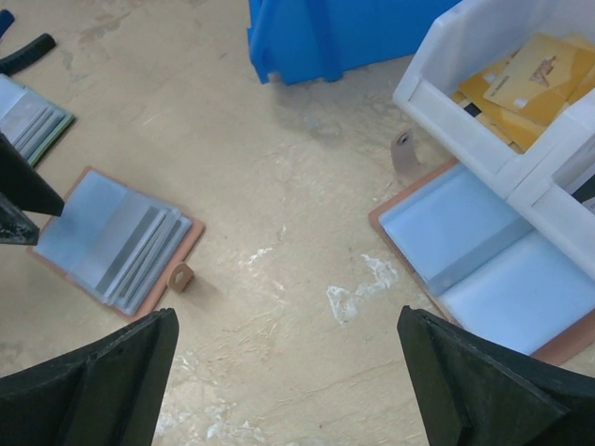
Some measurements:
The depth at the point at (x=399, y=73) is 380 millimetres.
In this image, the depth of the white tray at (x=491, y=140) is roughly 282 millimetres.
The actual distance between the point at (x=172, y=395) and the white tray at (x=491, y=140) is close to 300 millimetres.
Between the point at (x=59, y=146) and the point at (x=172, y=395), the one that comes first in depth is the point at (x=172, y=395).
From the viewpoint of this photo, the point at (x=430, y=413) is 119 millimetres away.
